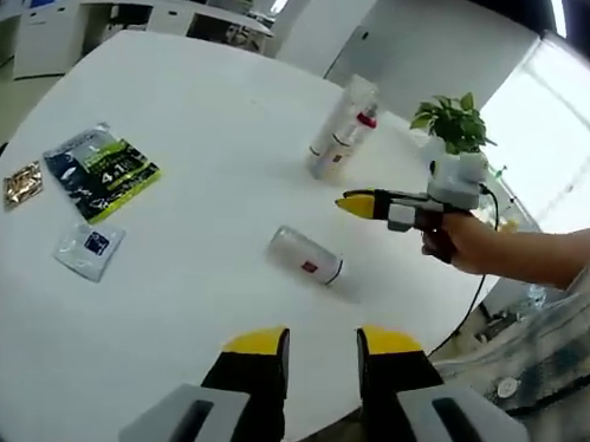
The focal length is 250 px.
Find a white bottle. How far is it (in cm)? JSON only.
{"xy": [306, 254], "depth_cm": 26.9}
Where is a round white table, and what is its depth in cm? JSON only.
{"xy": [167, 305], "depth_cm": 17.5}
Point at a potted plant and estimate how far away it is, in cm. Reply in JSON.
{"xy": [456, 140], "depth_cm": 90.1}
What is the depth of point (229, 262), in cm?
23.9
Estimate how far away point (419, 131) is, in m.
1.507
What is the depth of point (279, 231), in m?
0.273
